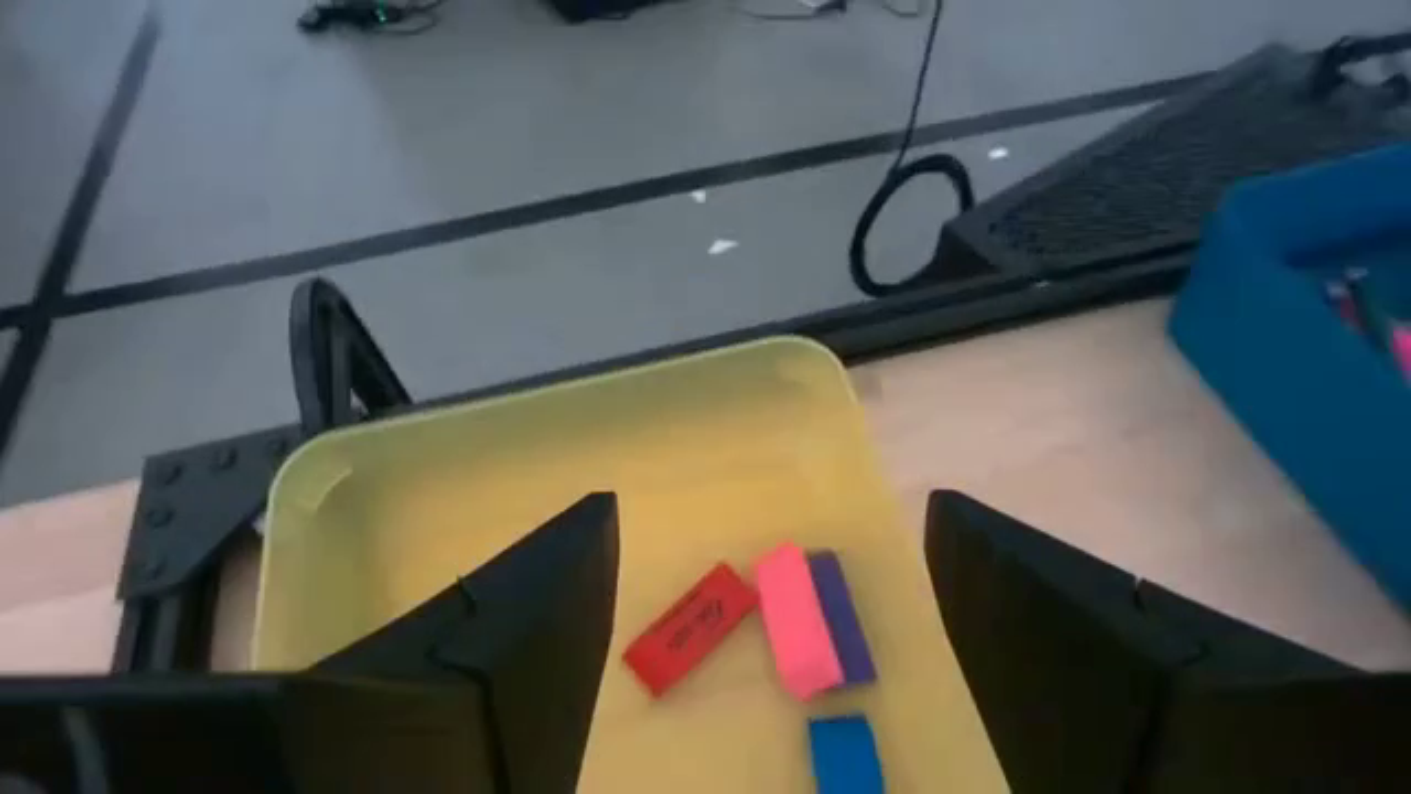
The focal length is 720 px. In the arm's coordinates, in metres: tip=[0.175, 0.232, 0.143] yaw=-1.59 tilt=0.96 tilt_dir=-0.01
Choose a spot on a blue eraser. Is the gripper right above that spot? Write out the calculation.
Blue eraser: at (841, 753)
Spot straight below the gripper: (747, 731)
Error right in the image ≈ 0.029 m
Error up in the image ≈ -0.008 m
Image right, in the arm's axes = (cos(yaw), sin(yaw)) = (cos(-1.59), sin(-1.59)) = (-0.019, -1.000)
Image up, in the arm's axes = (-sin(yaw), cos(yaw)) = (1.000, -0.019)
Move = error right × image right + error up × image up = 0.029 × (-0.019, -1.000) + (-0.008) × (1.000, -0.019) = (-0.009, -0.029) m
Target = tip + move = (0.175, 0.232) + (-0.009, -0.029) = (0.166, 0.203) m
Length of the move = √((-0.009)² + (-0.029)²) = 0.030 m
Lined up (within 0.02 m)? 0.030 ≥ 0.02, so no
